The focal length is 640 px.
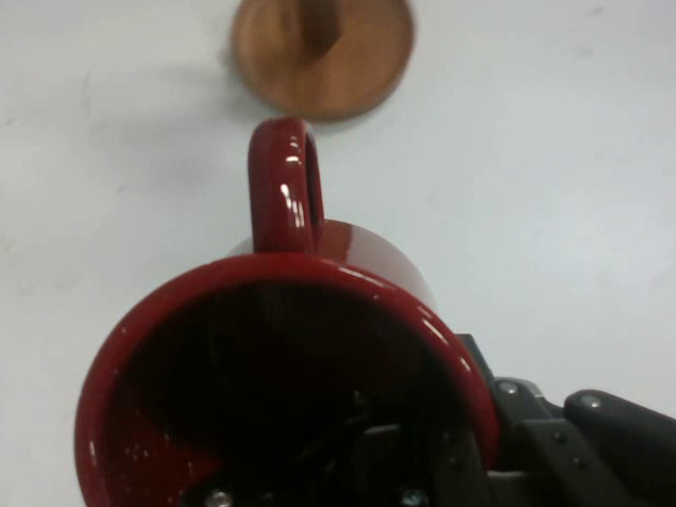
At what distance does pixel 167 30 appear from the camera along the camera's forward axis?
53.0cm

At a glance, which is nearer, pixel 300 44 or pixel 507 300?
pixel 507 300

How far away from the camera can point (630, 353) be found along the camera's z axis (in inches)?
16.46

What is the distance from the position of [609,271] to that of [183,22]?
0.380 m

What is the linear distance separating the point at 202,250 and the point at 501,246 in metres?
0.212

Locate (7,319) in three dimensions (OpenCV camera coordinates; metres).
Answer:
(-0.231, 0.046, 0.455)

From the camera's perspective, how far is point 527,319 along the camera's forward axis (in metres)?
0.430

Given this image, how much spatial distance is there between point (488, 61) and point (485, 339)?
0.710 ft

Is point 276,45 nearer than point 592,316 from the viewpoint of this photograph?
No

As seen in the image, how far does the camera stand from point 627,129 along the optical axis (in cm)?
46.9

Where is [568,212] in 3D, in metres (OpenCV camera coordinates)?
(0.161, -0.029, 0.452)

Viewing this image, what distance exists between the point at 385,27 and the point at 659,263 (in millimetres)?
265

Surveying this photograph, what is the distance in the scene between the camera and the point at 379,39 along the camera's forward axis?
50.1cm

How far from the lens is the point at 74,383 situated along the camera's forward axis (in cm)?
43.9

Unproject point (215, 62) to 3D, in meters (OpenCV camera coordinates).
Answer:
(-0.097, -0.152, 0.515)

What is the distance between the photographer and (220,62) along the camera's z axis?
0.515m

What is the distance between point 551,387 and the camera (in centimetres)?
41.5

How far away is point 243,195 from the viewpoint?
18.73 inches

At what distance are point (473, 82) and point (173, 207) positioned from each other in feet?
0.802

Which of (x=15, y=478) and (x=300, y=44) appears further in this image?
(x=300, y=44)

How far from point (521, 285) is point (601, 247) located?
0.061m
